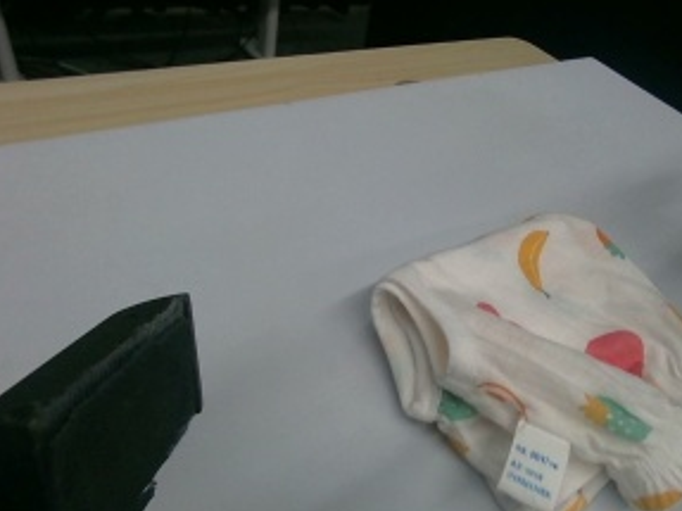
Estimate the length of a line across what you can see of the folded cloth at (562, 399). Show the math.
Real span ≈ 13.2 cm
Edges: (501, 232), (597, 493)
Span in the image = √((597 − 501)² + (493 − 232)²) = 278 px
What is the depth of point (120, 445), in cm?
6.4
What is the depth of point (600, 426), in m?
0.194
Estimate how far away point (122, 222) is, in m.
0.240
